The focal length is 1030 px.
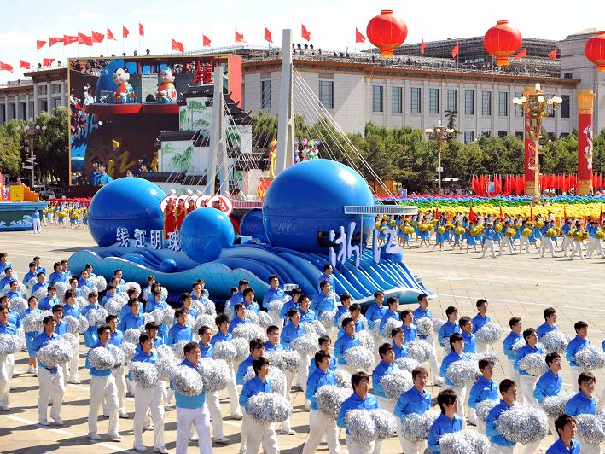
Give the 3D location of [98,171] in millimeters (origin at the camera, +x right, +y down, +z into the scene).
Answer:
(-15619, -4280, 79067)

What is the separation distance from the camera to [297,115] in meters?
75.0

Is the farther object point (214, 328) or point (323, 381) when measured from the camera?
point (214, 328)

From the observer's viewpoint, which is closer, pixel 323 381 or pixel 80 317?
pixel 323 381

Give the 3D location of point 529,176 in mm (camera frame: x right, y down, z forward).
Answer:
(14871, -3327, 67869)

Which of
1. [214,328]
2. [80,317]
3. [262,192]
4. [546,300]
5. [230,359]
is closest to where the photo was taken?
[230,359]

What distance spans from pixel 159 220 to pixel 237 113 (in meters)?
34.4

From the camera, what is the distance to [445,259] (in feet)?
129

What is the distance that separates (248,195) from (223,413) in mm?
42957

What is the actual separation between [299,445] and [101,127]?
223ft

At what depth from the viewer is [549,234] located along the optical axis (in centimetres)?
3976

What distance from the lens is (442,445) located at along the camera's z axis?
9855mm

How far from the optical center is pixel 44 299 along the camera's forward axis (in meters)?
18.2

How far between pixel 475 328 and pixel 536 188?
45268 millimetres

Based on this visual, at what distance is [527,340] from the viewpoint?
1389 centimetres

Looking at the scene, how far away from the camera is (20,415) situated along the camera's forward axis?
14805 millimetres

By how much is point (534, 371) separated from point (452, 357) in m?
1.20

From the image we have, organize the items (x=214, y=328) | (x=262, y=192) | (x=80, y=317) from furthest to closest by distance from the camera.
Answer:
(x=262, y=192) > (x=214, y=328) > (x=80, y=317)

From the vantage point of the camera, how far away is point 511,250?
42068 mm

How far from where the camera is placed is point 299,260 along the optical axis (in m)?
24.0

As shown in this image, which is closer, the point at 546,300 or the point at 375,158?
the point at 546,300

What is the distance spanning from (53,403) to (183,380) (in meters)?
3.27

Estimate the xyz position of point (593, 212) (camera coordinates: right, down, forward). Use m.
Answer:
(15.36, -0.74, 54.72)
